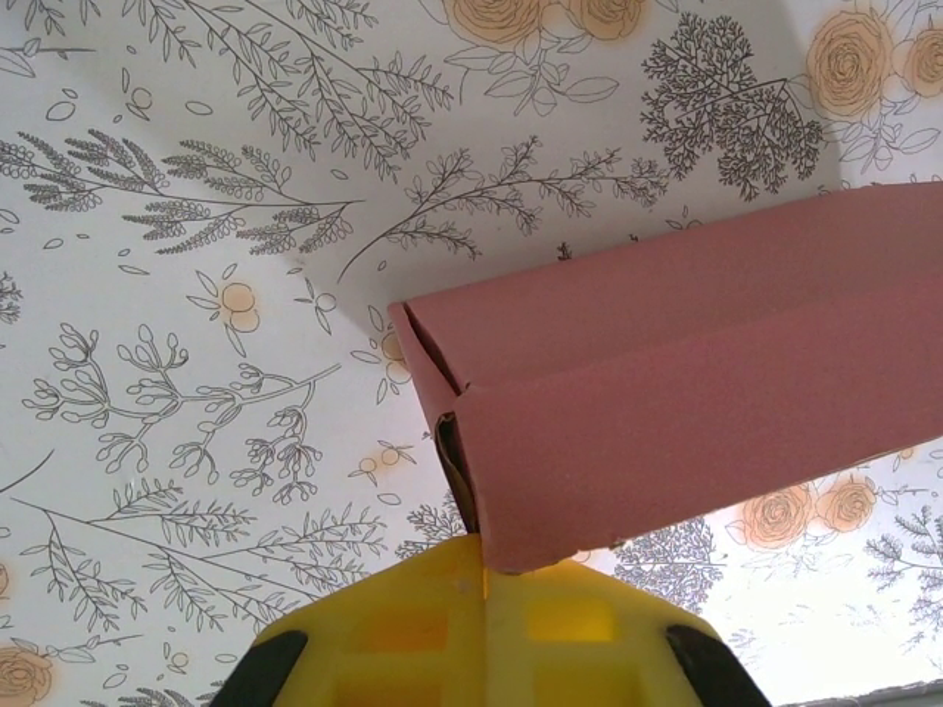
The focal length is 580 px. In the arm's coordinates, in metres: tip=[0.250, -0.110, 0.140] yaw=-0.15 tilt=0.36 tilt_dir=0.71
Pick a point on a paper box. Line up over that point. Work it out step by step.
Paper box: at (626, 391)
Going straight down, the gripper lands at: (402, 387)
Offset right in the picture ≈ 0.030 m
Offset up in the picture ≈ 0.024 m
Picture right, in the arm's axes = (cos(yaw), sin(yaw)) = (cos(-0.15), sin(-0.15)) = (0.989, -0.149)
Picture up, in the arm's axes = (-sin(yaw), cos(yaw)) = (0.149, 0.989)
Move = offset right · picture right + offset up · picture up = 0.030 · (0.989, -0.149) + 0.024 · (0.149, 0.989) = (0.033, 0.019) m
New position = tip + move = (0.250, -0.110) + (0.033, 0.019) = (0.283, -0.091) m
Distance to move = √(0.033² + 0.019²) = 0.038 m
Lined up before moving (within 0.02 m)? 0.038 ≥ 0.02, so no
